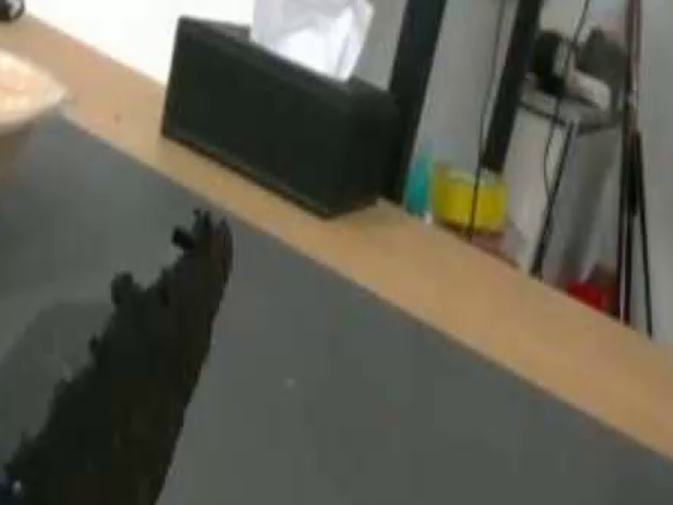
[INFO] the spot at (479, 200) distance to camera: 116.6 centimetres
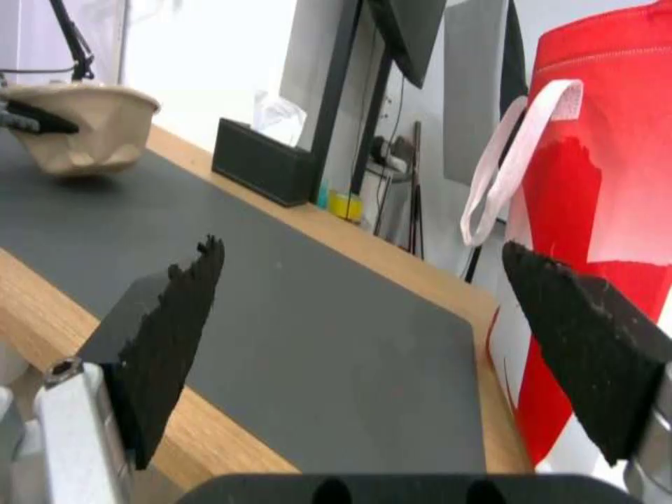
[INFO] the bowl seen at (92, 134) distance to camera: 42.5 centimetres
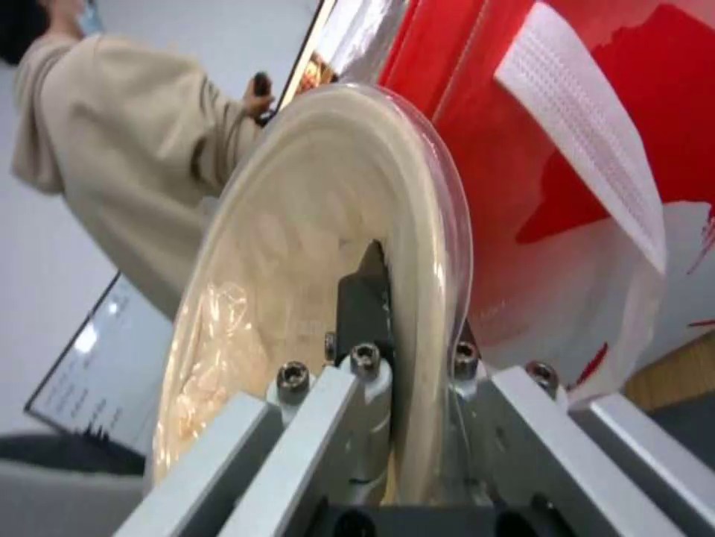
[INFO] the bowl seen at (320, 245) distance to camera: 17.2 centimetres
